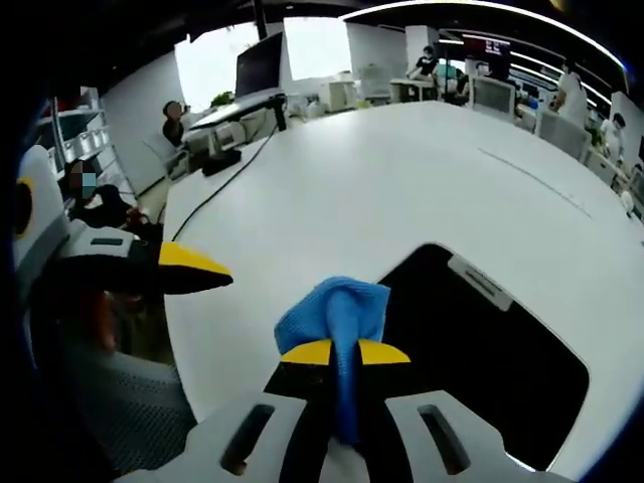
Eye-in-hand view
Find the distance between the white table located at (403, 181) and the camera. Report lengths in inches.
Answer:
approximately 10 in
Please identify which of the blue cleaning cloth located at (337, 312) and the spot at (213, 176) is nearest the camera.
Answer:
the blue cleaning cloth located at (337, 312)
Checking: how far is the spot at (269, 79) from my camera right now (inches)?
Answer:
approximately 20 in
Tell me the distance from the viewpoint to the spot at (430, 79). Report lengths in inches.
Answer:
approximately 111 in
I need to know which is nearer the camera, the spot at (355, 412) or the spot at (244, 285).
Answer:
the spot at (355, 412)
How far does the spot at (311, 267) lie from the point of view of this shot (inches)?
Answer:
approximately 7 in
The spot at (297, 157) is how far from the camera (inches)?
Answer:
approximately 14 in
